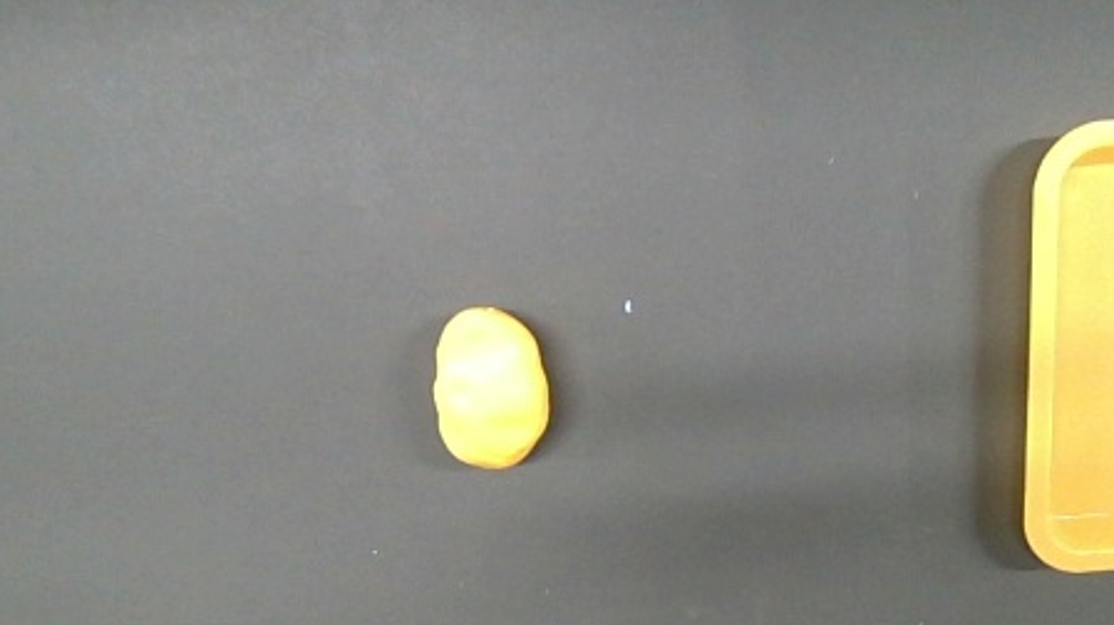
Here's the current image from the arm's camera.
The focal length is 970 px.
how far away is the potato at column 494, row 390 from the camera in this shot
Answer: about 20.9 inches
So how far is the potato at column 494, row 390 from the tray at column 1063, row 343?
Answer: about 13.3 inches
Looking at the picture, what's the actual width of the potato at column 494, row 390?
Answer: about 2.6 inches
